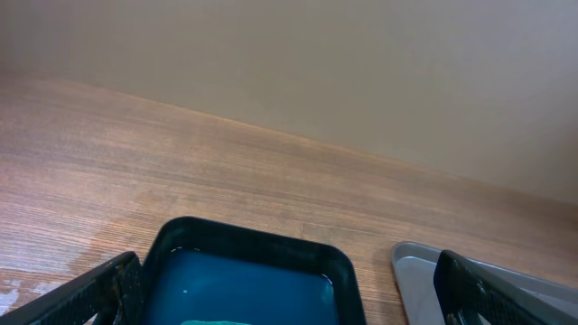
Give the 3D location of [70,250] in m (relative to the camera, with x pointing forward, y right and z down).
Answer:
(0.264, -0.200, 0.080)

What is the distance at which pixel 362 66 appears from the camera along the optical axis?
560 mm

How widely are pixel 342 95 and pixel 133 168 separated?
1.311 feet

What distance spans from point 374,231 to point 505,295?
0.363m

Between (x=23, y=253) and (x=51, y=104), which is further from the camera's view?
(x=51, y=104)

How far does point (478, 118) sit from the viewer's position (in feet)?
2.062

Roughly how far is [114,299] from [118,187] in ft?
1.023

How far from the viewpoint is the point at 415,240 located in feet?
1.392

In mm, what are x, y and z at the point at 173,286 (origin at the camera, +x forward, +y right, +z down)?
(260, -104, 110)

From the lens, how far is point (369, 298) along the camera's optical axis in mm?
311

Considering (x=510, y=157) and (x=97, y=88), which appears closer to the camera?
(x=97, y=88)

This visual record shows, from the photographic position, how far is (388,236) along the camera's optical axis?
0.414m

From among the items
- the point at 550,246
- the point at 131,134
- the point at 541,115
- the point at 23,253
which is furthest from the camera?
the point at 541,115

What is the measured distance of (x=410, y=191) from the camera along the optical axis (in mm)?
551

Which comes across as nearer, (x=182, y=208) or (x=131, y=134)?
(x=182, y=208)

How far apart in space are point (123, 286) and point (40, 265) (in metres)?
0.234

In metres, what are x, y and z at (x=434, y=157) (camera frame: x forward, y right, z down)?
(0.677, 0.335, -0.013)

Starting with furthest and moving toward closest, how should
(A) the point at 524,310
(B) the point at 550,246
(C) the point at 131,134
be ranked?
(B) the point at 550,246 > (C) the point at 131,134 > (A) the point at 524,310

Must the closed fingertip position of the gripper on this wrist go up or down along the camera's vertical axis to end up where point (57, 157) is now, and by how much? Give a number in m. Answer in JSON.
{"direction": "up", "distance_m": 0.041}

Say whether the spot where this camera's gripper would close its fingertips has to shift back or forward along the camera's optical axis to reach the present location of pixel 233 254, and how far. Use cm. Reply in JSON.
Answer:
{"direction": "forward", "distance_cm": 20.2}

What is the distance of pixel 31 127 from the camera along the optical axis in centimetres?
40.2

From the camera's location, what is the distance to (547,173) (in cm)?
71.6

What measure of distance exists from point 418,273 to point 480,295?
12.92 inches

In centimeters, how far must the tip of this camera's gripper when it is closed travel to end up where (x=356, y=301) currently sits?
19.4

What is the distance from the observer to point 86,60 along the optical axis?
536mm

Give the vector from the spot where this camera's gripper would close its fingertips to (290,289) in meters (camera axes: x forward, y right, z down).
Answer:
(0.195, 0.001, 0.092)

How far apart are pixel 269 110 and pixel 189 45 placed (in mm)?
190
